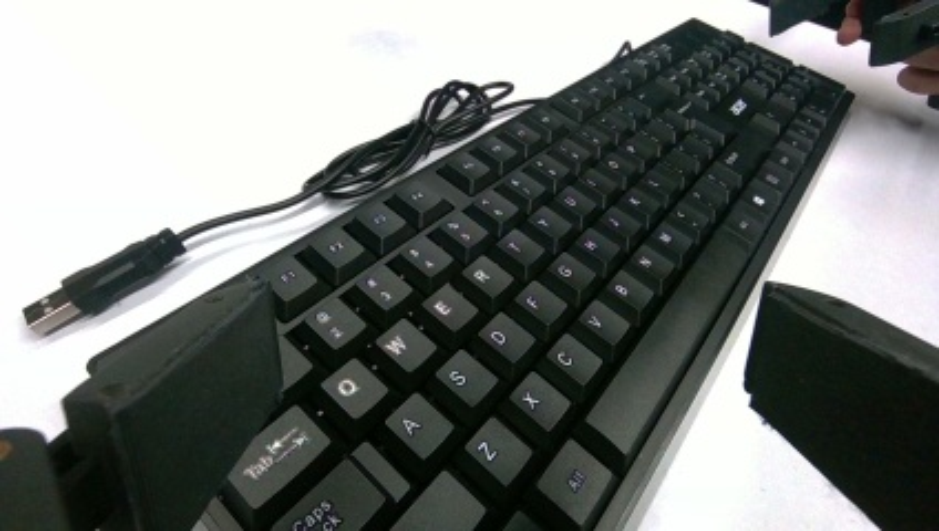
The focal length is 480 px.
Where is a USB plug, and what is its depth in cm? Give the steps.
Location: (105, 282)
Endpoints: (95, 265), (112, 299)
Size in pixels = √((112 - 95)² + (299 - 265)²) = 38 px
Actual size ≈ 1.2 cm
Distance = focal length · actual size / size in pixels = 480 · 1.2 / 38 = 15.2 cm
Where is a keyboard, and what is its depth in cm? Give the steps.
Location: (510, 304)
Endpoints: (440, 160), (635, 504)
Size in pixels = √((635 - 440)² + (504 - 160)²) = 395 px
Actual size ≈ 14.0 cm
Distance = focal length · actual size / size in pixels = 480 · 14.0 / 395 = 17.0 cm
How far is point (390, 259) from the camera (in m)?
0.16
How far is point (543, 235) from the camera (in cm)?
17.9
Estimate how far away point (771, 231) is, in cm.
21.2
